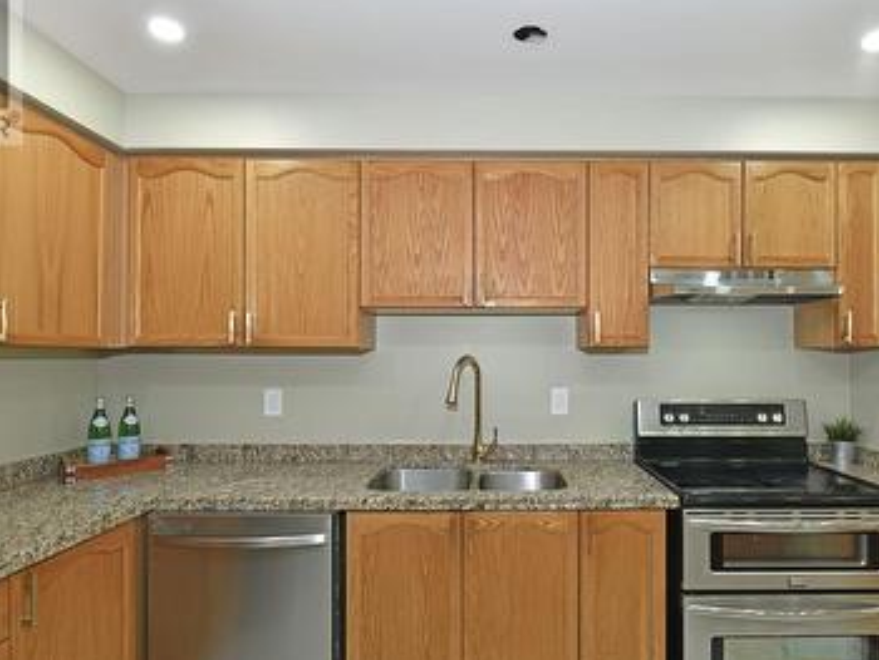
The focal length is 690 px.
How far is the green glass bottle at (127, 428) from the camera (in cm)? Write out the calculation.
Opposite edges: (129, 396), (129, 460)
Physical span ≈ 26.6 cm
Span in pixels = 460 − 396 = 64 px
Depth = focal length × physical span / span in pixels = 690 × 26.6 / 64 = 286.8 cm
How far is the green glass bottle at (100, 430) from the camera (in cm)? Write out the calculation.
Opposite edges: (101, 398), (98, 464)
Physical span ≈ 26.8 cm
Span in pixels = √((101 − 98)² + (464 − 398)²) = 66 px
Depth = focal length × physical span / span in pixels = 690 × 26.8 / 66 = 280.2 cm
